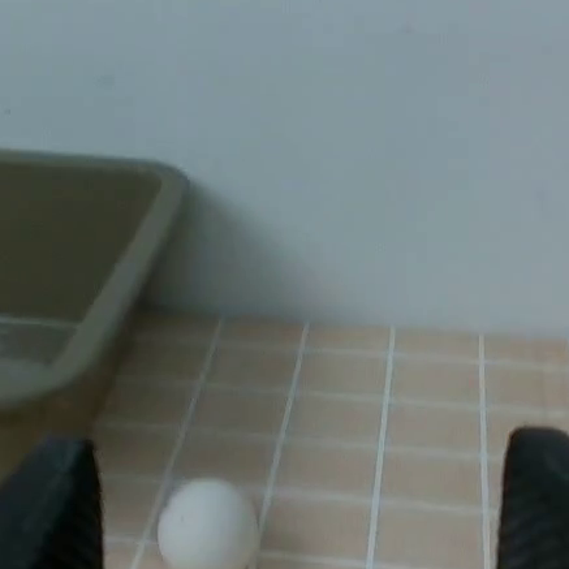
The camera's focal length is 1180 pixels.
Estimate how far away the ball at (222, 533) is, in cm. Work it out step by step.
Physical span ≈ 4.0 cm
Opposite edges: (158, 533), (259, 533)
Span in pixels = 259 - 158 = 101 px
Depth = focal length * physical span / span in pixels = 1180 * 4.0 / 101 = 46.7 cm
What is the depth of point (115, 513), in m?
0.518
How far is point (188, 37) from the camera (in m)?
0.606
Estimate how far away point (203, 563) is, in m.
0.461
